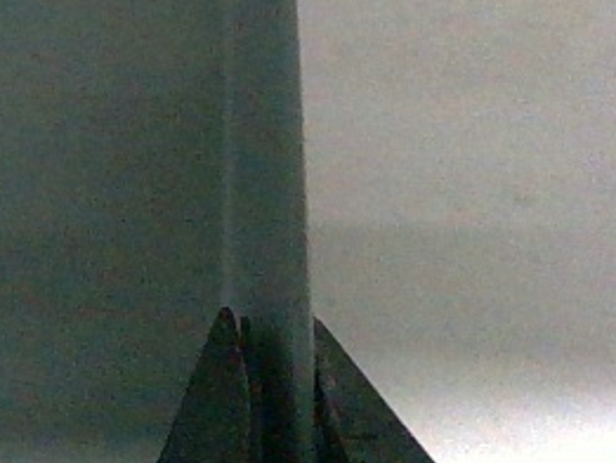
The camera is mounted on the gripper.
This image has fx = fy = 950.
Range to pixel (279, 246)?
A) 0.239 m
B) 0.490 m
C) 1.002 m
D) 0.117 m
D) 0.117 m
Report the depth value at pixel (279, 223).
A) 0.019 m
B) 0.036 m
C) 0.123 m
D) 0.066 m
C) 0.123 m
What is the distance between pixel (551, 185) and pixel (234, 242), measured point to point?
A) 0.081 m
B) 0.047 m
A) 0.081 m
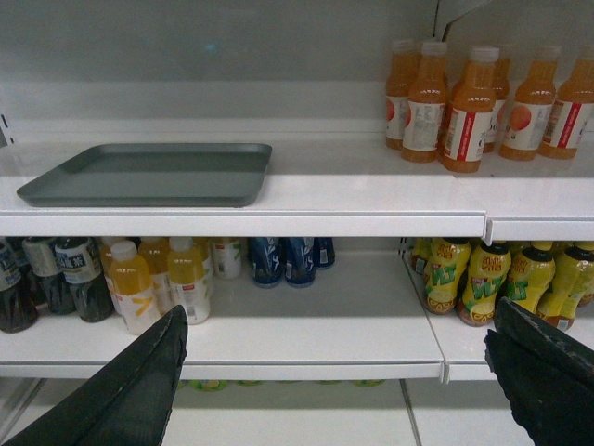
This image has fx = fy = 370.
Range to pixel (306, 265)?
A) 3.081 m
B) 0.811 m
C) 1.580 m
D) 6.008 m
B) 0.811 m
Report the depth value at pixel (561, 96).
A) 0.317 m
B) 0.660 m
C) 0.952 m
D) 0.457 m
B) 0.660 m
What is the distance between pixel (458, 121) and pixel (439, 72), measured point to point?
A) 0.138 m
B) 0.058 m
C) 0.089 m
C) 0.089 m
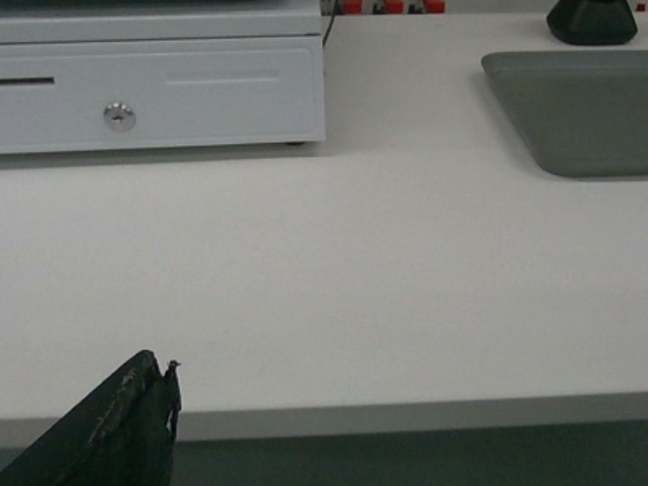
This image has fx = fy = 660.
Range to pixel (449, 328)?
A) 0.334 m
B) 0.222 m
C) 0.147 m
A) 0.334 m
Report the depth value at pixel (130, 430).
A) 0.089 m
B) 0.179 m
A) 0.089 m
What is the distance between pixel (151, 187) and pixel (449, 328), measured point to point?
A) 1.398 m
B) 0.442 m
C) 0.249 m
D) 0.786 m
C) 0.249 m
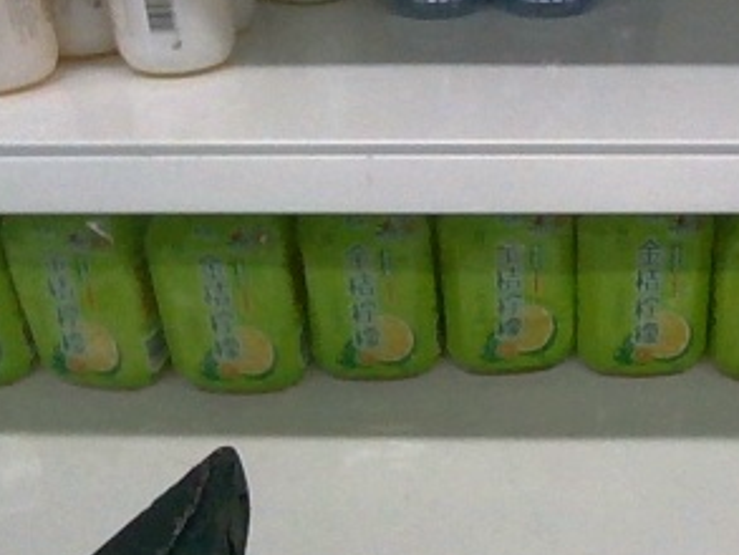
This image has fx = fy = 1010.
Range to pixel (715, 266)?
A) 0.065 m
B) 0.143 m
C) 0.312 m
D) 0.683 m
D) 0.683 m
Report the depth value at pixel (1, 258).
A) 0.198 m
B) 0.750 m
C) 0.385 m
B) 0.750 m
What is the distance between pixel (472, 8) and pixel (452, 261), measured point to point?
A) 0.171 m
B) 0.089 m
A) 0.171 m
